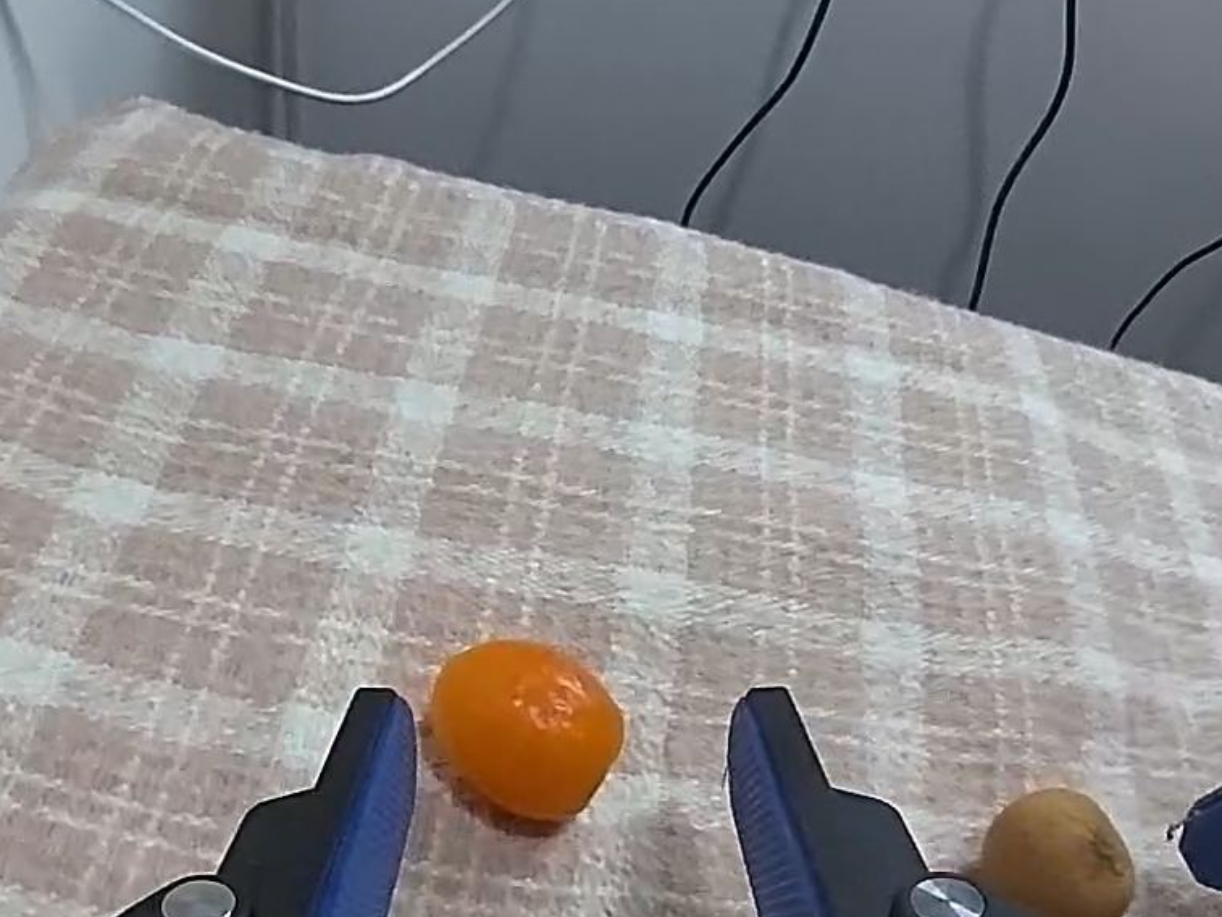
Q: If the robot pushed the brown fruit near (1054, 854) sideways toward the small orange fruit near (525, 724), would it push to the right or left, as seen by the camera?
(A) left (B) right
A: A
Q: Would a hand coming straight in from the right edge of the frame pass the small orange fruit near (525, 724)'s horizontal position before reaching the brown fruit near (1054, 854)'s?
(A) yes (B) no
A: B
